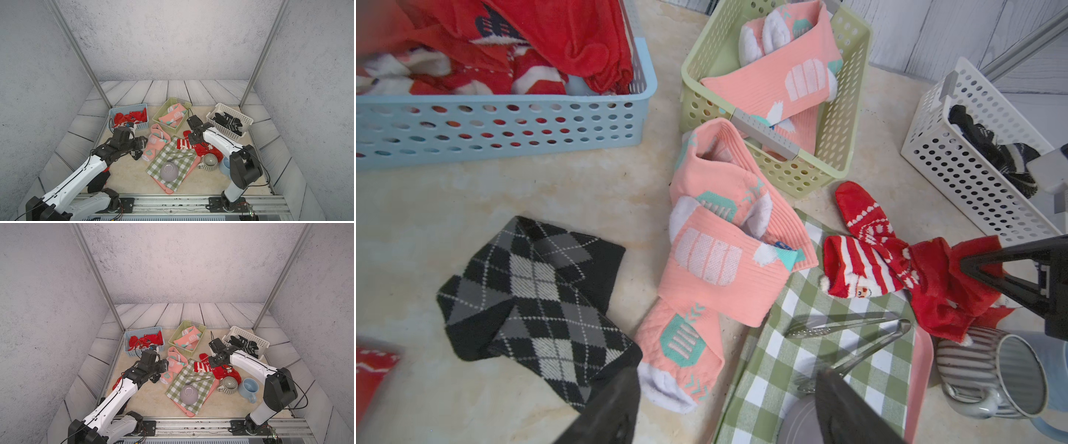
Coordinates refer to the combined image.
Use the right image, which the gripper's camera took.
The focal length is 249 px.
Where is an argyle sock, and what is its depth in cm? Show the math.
Position in the image: (534, 299)
Edges: (465, 268), (631, 342)
Span in pixels = sqrt((631 - 465)**2 + (342 - 268)**2) = 182 px
Real span ~ 14.5 cm
Distance = focal length * real span / span in pixels = 249 * 14.5 / 182 = 19.8 cm
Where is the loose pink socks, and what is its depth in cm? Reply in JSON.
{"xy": [717, 246], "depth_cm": 22.5}
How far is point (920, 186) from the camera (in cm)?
45.3
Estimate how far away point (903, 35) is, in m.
0.498
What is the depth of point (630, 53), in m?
0.258
